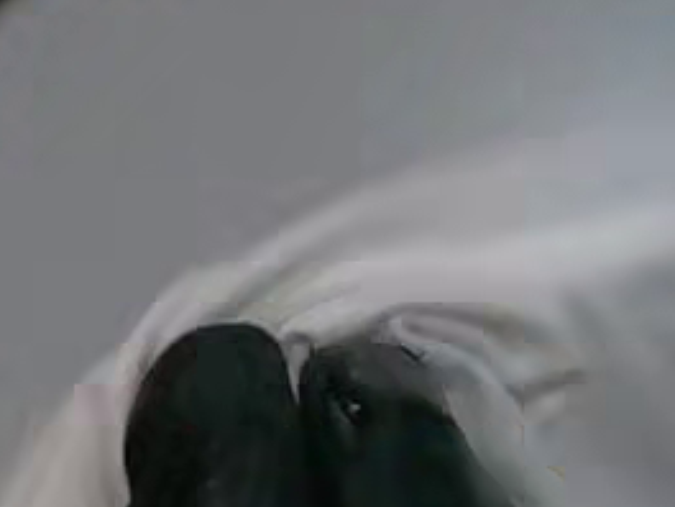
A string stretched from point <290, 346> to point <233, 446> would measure 1.3 inches.
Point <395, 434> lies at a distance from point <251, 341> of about 0.8 inches.
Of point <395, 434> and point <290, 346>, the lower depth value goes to point <395, 434>.
